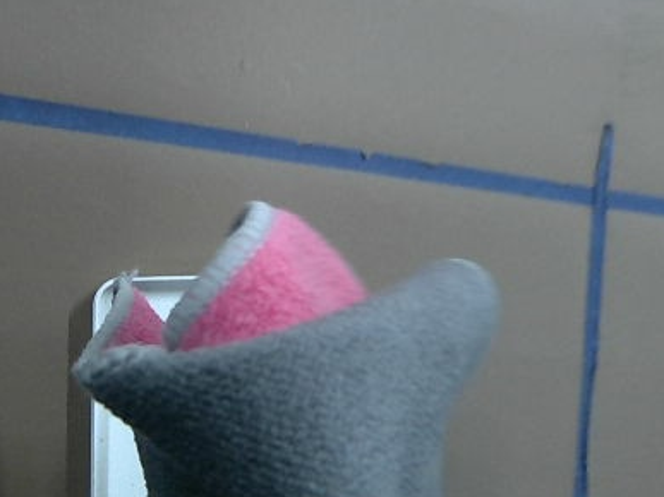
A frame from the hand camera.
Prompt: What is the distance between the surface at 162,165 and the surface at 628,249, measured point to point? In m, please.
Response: 0.245

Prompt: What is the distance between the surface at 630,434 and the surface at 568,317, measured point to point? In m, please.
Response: 0.072

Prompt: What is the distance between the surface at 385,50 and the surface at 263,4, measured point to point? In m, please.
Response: 0.060

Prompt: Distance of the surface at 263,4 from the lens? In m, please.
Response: 0.330

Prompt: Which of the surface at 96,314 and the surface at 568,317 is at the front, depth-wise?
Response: surface at 96,314

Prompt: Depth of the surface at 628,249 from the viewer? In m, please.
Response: 0.418

